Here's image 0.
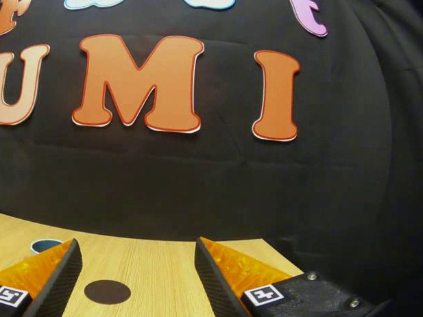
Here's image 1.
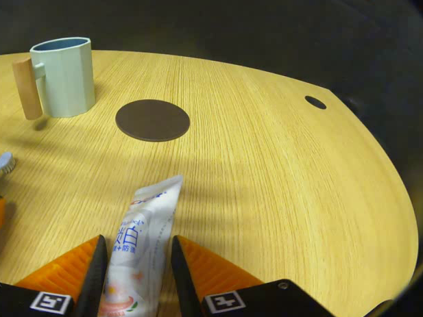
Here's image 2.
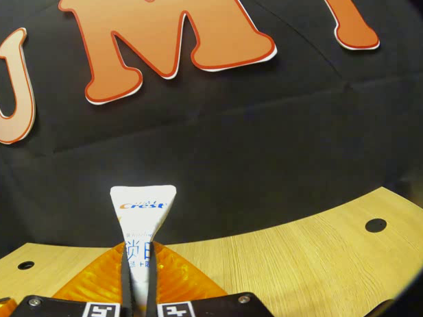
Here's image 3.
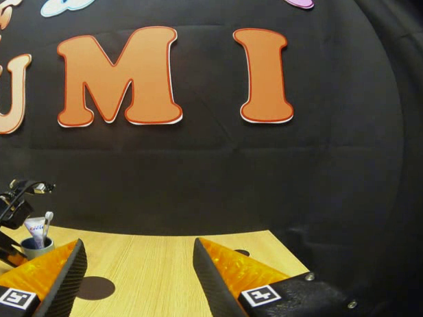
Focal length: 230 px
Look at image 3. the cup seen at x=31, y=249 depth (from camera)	11.8 inches
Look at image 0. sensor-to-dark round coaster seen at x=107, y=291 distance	12.6 inches
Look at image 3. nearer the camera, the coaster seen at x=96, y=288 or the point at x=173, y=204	the coaster seen at x=96, y=288
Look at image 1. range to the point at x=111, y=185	6.7 inches
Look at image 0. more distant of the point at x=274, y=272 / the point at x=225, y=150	the point at x=225, y=150
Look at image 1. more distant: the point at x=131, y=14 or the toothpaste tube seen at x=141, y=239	the point at x=131, y=14
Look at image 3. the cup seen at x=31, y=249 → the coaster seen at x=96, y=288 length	6.6 inches
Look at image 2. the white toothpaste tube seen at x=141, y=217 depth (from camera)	5.7 inches
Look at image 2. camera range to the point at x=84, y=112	13.8 inches
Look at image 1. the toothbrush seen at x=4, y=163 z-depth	5.2 inches
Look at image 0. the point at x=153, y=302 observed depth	12.8 inches
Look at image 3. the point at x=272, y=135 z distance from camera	22.3 inches
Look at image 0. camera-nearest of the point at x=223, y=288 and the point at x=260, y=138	the point at x=223, y=288
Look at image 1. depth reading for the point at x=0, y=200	3.9 inches
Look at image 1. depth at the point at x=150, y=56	16.8 inches
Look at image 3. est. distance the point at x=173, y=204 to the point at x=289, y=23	27.4 inches
